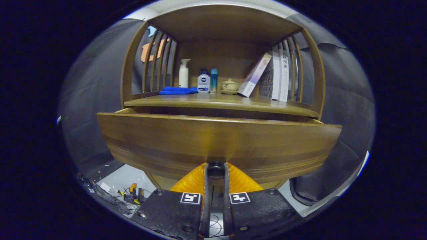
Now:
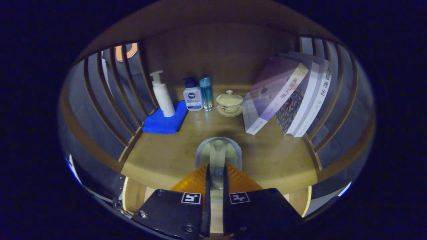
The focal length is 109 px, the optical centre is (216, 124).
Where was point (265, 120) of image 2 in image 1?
[254, 84]
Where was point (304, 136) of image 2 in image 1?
[287, 100]
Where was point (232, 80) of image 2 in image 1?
[231, 75]
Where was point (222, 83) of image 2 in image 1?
[224, 77]
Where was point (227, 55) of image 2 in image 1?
[229, 59]
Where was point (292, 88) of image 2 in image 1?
[265, 64]
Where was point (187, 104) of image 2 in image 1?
[198, 86]
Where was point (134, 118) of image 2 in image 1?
[158, 82]
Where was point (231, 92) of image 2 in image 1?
[230, 79]
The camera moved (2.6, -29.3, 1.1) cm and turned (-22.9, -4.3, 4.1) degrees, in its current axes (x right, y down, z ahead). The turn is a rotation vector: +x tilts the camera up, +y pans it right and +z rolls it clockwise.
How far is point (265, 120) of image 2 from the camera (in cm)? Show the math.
Match in image 1: (254, 84)
Lens distortion: too large to triangulate
Estimated depth ≈ 24.2 cm
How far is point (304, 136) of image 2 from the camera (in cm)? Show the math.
Match in image 1: (287, 100)
Lens distortion: too large to triangulate
Estimated depth ≈ 24.8 cm
